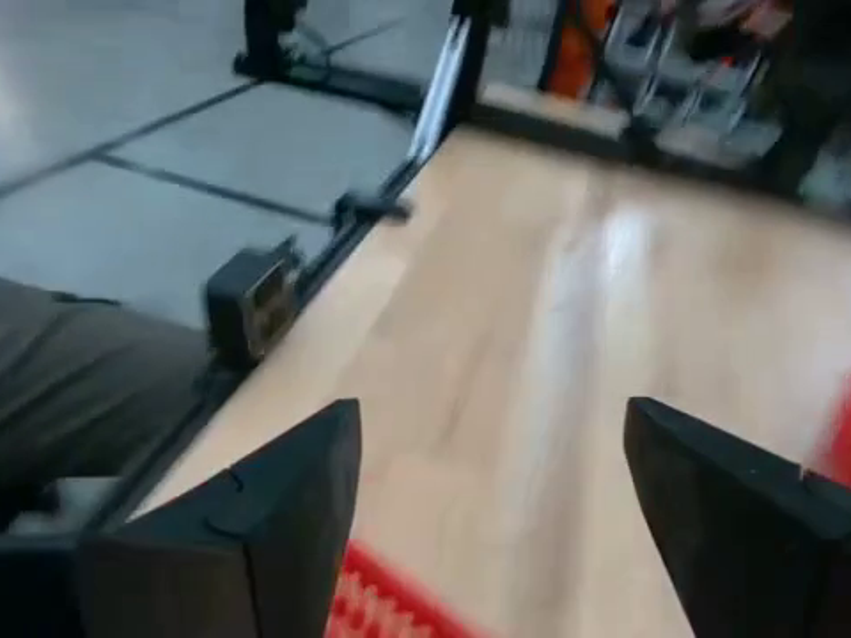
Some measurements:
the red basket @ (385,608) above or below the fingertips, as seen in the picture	below
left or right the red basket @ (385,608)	left
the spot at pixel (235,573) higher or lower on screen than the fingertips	lower
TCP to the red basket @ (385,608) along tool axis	0.04 m
